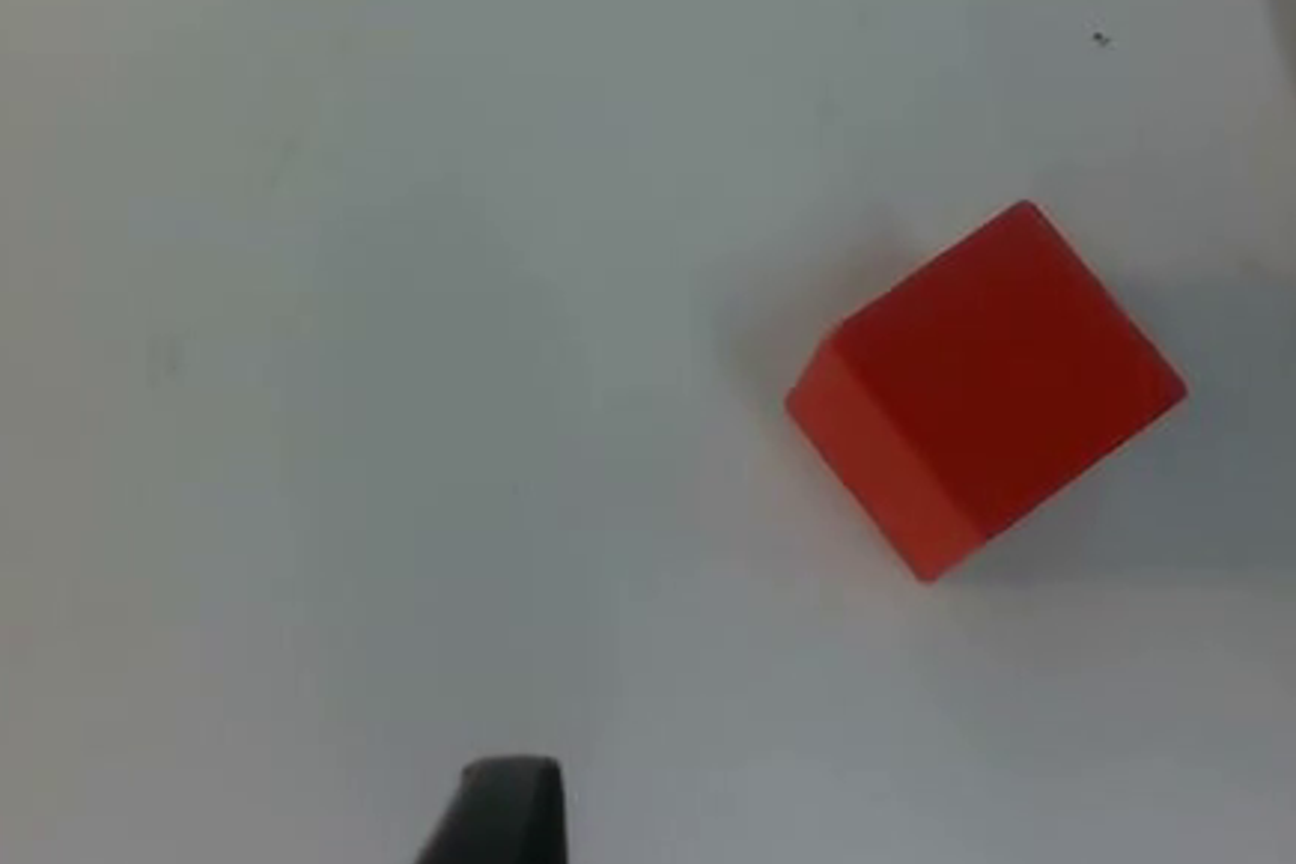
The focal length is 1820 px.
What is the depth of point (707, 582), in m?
0.367
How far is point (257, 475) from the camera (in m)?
0.366
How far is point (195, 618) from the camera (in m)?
0.357
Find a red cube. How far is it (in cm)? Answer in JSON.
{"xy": [999, 370], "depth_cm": 33.5}
